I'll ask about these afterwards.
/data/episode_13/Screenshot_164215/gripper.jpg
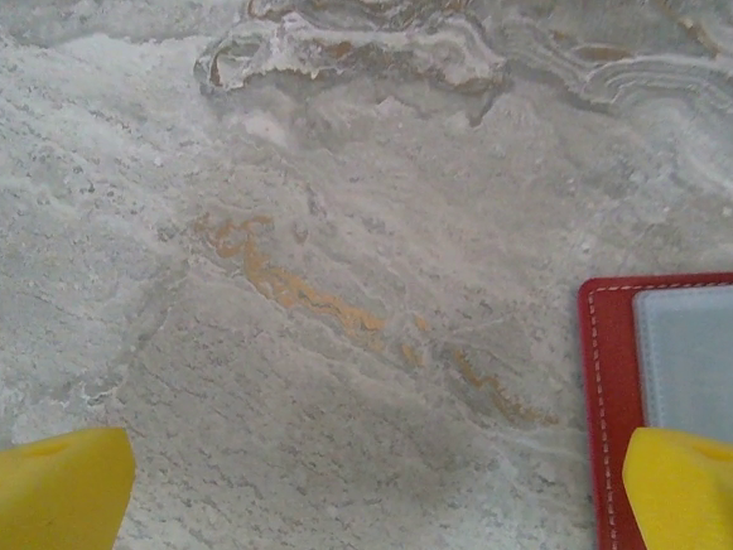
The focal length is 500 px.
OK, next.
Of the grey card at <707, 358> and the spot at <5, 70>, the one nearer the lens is the grey card at <707, 358>.
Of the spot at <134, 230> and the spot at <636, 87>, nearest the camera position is the spot at <636, 87>.
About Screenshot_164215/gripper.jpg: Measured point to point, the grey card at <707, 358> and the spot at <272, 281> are 12.3 cm apart.
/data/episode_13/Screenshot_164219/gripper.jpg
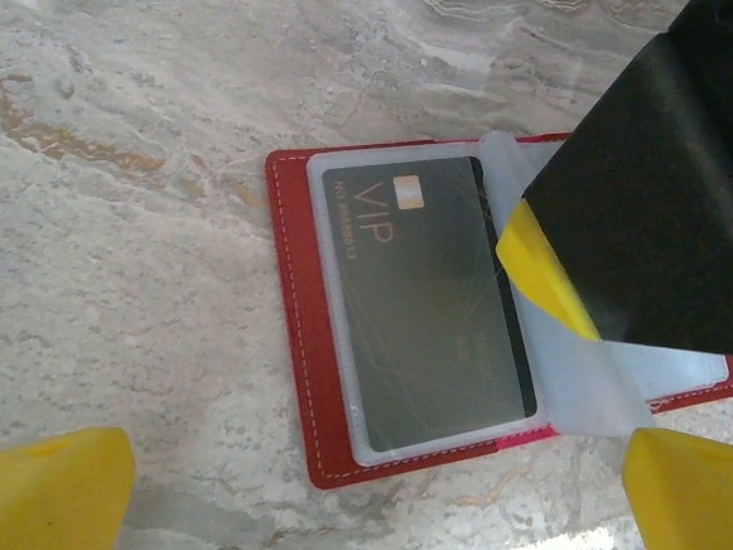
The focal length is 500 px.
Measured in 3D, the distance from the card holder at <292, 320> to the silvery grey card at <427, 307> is 4.3 cm.
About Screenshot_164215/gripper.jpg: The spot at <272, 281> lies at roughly 15.7 cm from the camera.
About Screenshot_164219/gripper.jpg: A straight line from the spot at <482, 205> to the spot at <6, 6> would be 16.8 cm long.
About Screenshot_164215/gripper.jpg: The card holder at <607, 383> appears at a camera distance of 12.9 cm.
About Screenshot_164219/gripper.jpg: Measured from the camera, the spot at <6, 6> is 15.8 cm away.
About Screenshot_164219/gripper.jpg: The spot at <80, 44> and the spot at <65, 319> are 9.0 cm apart.
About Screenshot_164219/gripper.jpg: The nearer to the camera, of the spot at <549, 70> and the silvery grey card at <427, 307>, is the silvery grey card at <427, 307>.
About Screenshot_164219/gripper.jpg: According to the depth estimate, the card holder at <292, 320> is 15.5 cm from the camera.
